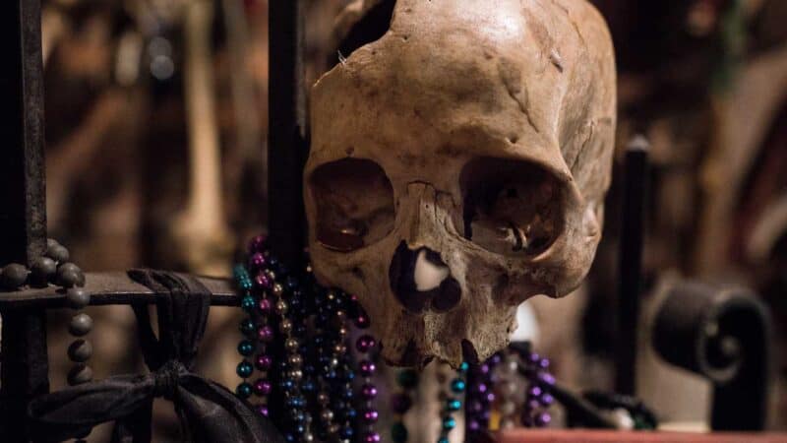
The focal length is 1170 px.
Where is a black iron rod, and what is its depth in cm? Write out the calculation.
Location: (631, 263)
Edges: (625, 393), (636, 137)
Apparent size = sqrt((636 - 625)^2 + (393 - 137)^2) = 256 px
Physical size: about 12.0 cm
Distance from the camera = focal length * physical size / apparent size = 1170 * 12.0 / 256 = 54.8 cm
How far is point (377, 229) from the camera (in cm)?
44.7
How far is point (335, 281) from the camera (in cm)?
43.9
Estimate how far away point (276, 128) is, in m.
0.45
